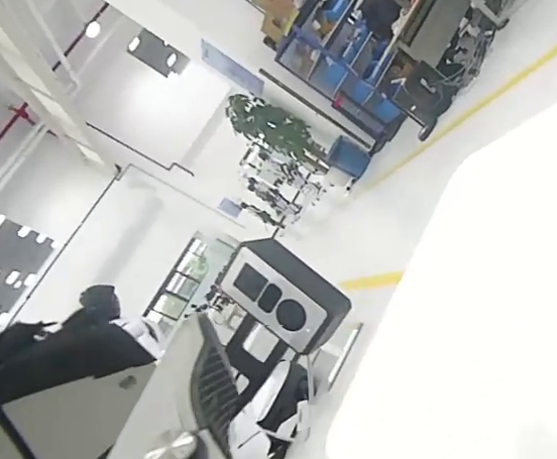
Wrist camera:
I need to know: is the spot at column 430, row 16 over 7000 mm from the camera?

no

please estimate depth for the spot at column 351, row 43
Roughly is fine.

about 521 cm

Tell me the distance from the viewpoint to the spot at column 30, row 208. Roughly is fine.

about 845 cm

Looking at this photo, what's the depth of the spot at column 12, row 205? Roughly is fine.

about 843 cm

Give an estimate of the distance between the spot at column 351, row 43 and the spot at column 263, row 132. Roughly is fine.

about 184 cm

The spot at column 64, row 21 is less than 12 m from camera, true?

yes

